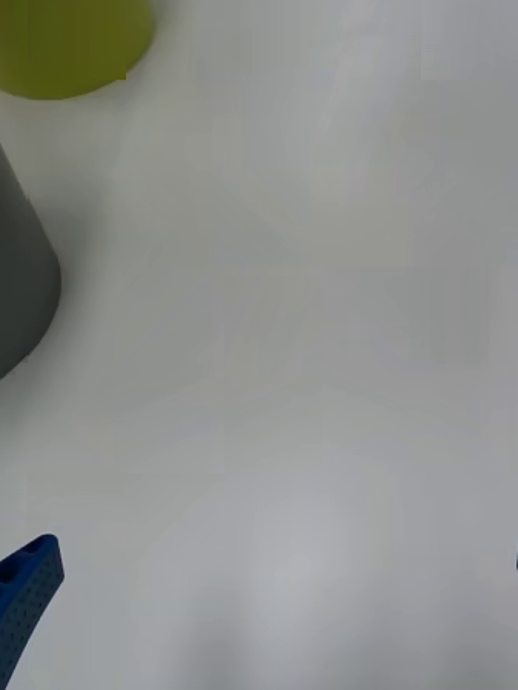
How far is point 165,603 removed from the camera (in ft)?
1.070

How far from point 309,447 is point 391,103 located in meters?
0.284

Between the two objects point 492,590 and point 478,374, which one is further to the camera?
point 478,374

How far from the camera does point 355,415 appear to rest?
1.188 feet

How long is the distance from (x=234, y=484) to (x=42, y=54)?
356 millimetres

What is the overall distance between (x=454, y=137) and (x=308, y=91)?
0.122 m

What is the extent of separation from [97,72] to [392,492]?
1.314ft

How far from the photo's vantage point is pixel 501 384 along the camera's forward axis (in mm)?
361

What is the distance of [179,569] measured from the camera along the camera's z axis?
333mm

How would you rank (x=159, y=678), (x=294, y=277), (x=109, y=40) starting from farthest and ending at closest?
1. (x=109, y=40)
2. (x=294, y=277)
3. (x=159, y=678)

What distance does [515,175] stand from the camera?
430mm

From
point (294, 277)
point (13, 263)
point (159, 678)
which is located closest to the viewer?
point (159, 678)

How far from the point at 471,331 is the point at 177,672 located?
263 mm

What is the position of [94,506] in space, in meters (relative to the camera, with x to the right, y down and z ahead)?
(-0.096, 0.095, 0.355)

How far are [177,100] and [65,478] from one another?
1.018ft

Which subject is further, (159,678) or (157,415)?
(157,415)

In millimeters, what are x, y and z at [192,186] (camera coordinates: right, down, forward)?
(-48, -116, 456)

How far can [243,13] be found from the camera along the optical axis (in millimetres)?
538

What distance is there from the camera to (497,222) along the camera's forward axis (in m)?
0.414

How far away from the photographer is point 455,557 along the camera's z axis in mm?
320

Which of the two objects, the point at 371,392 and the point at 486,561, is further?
the point at 371,392

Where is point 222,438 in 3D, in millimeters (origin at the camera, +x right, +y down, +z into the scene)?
(-22, 57, 365)

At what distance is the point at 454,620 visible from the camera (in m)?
0.305
